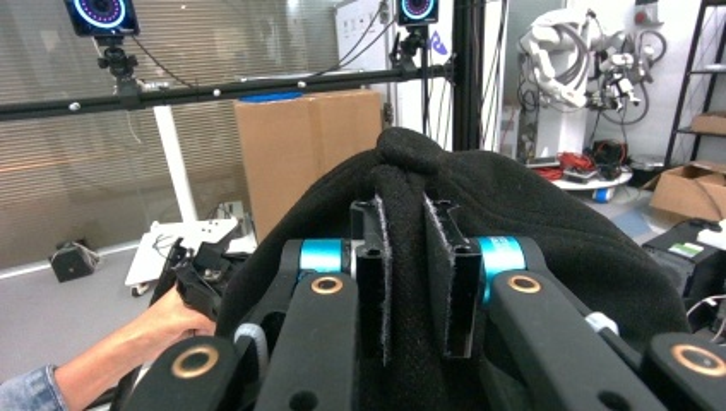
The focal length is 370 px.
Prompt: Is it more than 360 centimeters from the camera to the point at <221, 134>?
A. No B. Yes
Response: A

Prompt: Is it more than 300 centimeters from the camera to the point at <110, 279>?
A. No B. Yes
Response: A

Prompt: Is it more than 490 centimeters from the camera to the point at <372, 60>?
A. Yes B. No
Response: B

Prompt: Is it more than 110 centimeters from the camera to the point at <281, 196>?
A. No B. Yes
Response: B

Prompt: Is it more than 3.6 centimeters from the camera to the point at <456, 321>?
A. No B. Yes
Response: B

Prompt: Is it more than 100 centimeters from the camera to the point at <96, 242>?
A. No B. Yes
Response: B

